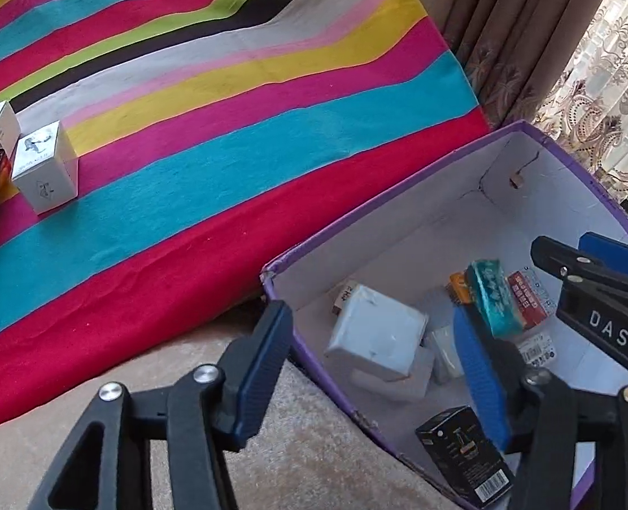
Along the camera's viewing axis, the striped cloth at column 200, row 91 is 10.4 inches out.
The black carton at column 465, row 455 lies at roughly 8.2 inches from the camera.
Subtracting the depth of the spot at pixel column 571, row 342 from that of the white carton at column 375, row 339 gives -1.8 inches.
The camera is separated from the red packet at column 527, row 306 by 11.0 inches.
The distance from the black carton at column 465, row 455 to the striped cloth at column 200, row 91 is 14.1 inches.
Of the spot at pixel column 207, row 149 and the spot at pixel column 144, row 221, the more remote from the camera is the spot at pixel column 207, row 149.
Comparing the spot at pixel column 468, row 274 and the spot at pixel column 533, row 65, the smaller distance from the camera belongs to the spot at pixel column 468, row 274.
